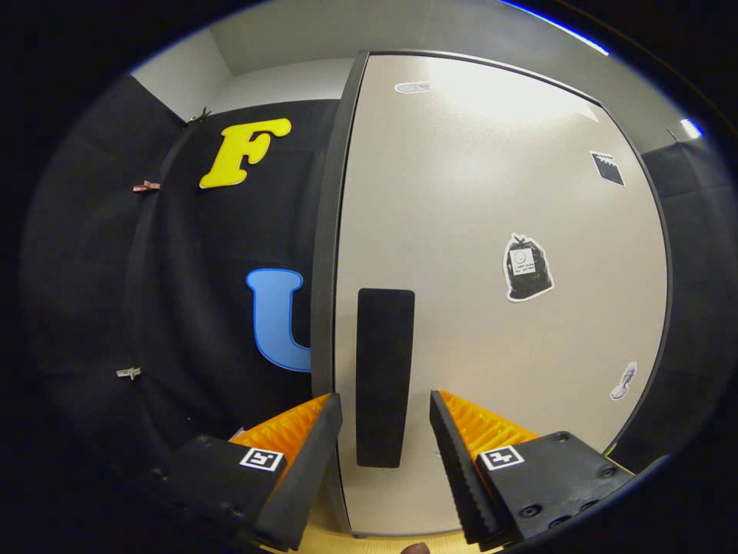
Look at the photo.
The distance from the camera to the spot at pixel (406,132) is 15.5 cm.
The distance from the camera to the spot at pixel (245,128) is 68.6 cm.
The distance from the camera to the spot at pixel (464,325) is 15.4 cm.
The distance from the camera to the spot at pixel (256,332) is 64.9 cm.
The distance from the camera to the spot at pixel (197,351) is 62.3 cm.
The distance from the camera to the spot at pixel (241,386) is 63.5 cm.
